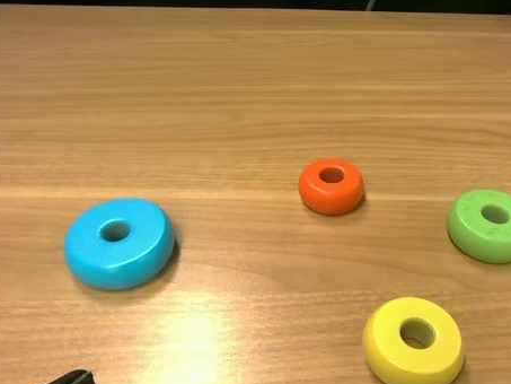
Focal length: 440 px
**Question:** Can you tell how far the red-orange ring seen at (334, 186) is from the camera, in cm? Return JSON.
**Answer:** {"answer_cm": 28.4}

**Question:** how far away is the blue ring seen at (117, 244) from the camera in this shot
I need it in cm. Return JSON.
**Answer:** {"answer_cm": 24.4}

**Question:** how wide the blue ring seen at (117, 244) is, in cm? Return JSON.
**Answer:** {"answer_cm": 5.8}

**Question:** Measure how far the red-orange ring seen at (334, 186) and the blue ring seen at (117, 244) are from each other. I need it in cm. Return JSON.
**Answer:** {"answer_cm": 13.4}

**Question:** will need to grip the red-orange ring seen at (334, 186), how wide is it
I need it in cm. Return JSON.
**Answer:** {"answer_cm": 4.2}

